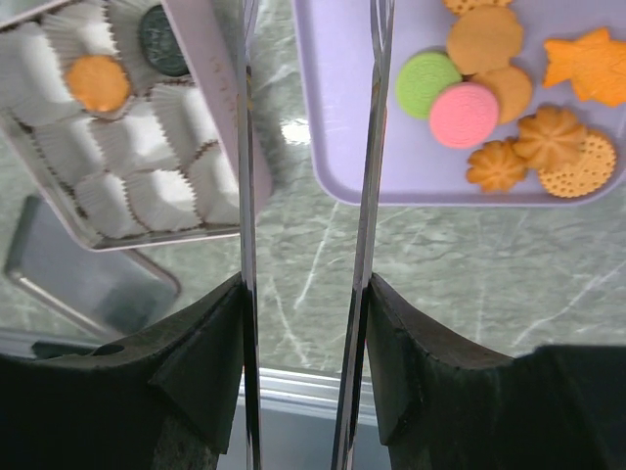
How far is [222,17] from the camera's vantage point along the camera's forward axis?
270 mm

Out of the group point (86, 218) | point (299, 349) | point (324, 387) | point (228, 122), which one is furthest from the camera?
point (324, 387)

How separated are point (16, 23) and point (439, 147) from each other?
317 mm

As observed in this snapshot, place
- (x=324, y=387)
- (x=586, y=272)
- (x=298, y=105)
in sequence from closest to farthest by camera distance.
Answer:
(x=298, y=105)
(x=586, y=272)
(x=324, y=387)

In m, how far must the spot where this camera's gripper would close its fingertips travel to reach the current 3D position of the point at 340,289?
0.247

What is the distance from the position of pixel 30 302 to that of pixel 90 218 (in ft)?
0.879

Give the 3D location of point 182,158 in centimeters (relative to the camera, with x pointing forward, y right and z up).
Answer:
(30.7, -11.0, 6.0)

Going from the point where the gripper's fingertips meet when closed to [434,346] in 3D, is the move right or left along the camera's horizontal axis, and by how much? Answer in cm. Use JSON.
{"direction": "right", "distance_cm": 2.9}

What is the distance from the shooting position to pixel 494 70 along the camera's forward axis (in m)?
0.240

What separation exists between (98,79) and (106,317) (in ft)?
1.109

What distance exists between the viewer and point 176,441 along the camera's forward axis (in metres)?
0.075

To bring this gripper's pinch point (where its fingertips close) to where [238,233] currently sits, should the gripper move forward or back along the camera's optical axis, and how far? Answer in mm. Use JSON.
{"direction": "forward", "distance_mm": 154}

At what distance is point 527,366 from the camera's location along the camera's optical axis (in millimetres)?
36

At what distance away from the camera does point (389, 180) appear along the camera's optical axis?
0.310 m

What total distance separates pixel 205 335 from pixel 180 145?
0.805 ft

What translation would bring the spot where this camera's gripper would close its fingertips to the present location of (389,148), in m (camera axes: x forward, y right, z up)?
(0.146, 0.059, 0.083)

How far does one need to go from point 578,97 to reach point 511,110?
39 millimetres

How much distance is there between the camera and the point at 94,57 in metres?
0.282

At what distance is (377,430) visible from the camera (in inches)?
20.39

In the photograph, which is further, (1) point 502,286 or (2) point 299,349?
(2) point 299,349

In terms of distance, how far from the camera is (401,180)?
0.308 metres

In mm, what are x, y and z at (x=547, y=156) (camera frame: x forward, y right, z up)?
(255, 152, 51)

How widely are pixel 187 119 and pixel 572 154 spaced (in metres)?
0.277

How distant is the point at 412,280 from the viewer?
366 millimetres

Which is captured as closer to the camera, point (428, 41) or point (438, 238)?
point (428, 41)

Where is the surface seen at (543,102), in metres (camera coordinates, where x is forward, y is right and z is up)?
(0.255, 0.149, 0.087)

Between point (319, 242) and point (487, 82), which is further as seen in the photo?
point (319, 242)
